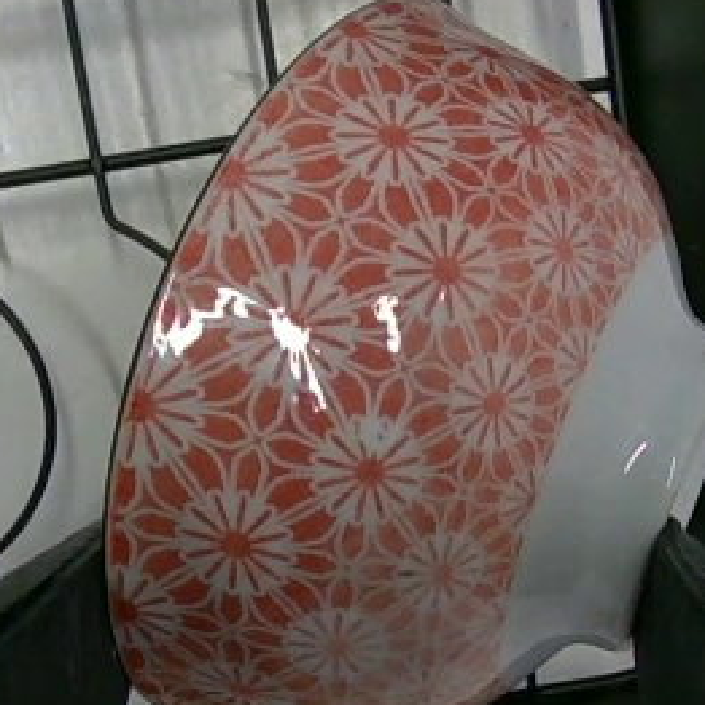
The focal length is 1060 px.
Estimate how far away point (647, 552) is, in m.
0.133
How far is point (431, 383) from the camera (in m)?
0.115
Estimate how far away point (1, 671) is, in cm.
10.1
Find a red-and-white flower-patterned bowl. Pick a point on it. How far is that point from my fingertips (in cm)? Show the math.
Where the fingertips would meet: pixel (384, 539), depth ≈ 14.9 cm
Red-and-white flower-patterned bowl: pixel (429, 388), depth ≈ 11.5 cm
Ahead = object depth − fingertip depth = 11.5 − 14.9 = -3.4 cm
Right of the fingertips ≈ 0.6 cm
Down from the fingertips ≈ -2.1 cm
Total distance = √(ahead² + right² + down²) = √((-3.4)² + 0.6² + (-2.1)²) = 4.0 cm
